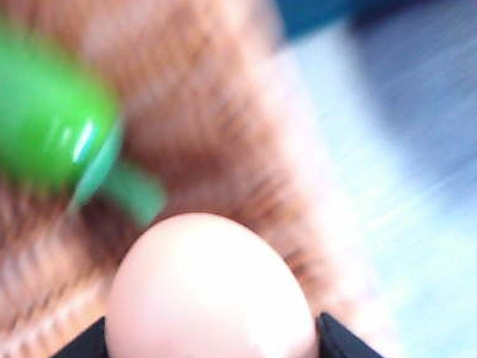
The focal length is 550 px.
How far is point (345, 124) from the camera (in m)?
0.22
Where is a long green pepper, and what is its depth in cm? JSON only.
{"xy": [3, 95], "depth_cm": 12.8}
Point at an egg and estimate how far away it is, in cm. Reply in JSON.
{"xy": [211, 331], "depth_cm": 10.3}
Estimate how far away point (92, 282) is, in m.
0.17
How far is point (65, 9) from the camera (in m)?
0.15
